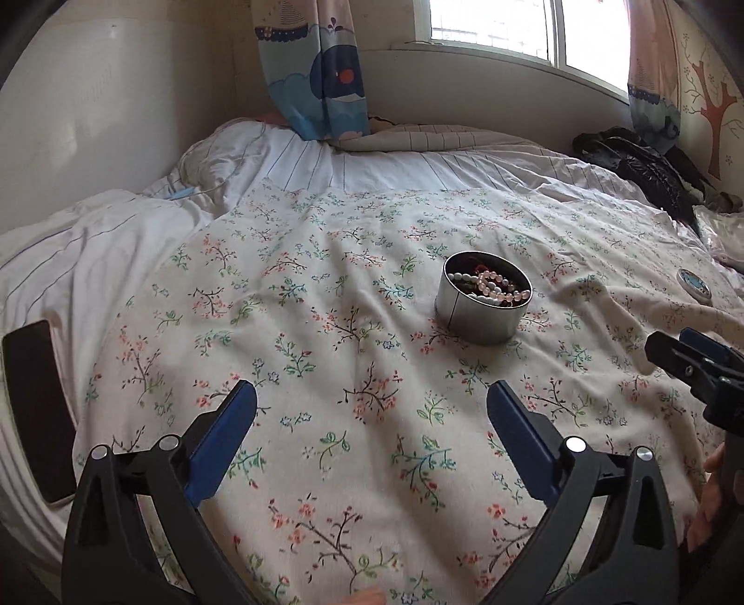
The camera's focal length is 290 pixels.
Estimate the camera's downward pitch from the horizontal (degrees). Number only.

42

